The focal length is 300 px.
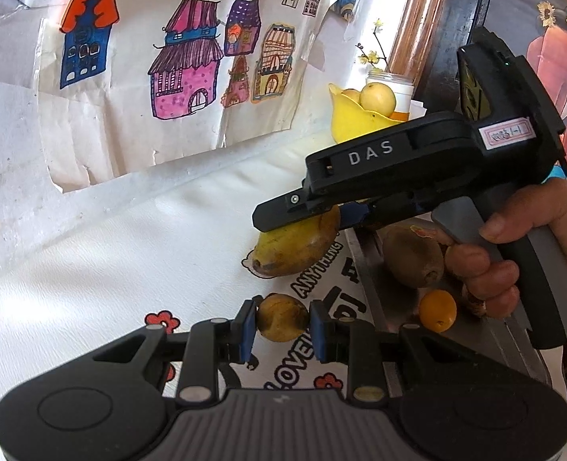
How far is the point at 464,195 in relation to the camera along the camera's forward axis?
0.488 feet

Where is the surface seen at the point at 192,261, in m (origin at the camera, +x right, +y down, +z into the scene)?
(-0.069, 0.023, 0.216)

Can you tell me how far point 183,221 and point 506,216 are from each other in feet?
0.785

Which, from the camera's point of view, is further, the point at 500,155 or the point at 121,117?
the point at 121,117

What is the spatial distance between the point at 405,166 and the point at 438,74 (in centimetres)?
74.7

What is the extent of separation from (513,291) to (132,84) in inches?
11.37

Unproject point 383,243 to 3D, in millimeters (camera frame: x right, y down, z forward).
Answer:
(91, 11, 258)

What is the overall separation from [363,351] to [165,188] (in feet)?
0.832

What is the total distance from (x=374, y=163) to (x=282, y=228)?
8.2 cm

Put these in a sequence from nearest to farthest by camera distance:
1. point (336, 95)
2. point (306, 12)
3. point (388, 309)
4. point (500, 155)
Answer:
point (500, 155) < point (388, 309) < point (306, 12) < point (336, 95)

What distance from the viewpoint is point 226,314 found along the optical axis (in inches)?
7.31

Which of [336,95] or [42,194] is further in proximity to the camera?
[336,95]

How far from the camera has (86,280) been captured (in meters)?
0.169

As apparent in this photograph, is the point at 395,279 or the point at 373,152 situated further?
the point at 395,279

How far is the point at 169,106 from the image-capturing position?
0.227 meters

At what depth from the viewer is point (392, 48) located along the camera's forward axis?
49.5 cm

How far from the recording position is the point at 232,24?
22.6 centimetres

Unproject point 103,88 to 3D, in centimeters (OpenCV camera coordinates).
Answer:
(-12.9, -10.3, 16.6)

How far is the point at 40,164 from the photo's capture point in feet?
0.496

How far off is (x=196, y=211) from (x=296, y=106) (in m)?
0.263

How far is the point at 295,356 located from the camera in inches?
6.79

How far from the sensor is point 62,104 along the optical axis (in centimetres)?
14.4

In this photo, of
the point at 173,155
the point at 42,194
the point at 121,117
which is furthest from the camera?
the point at 173,155
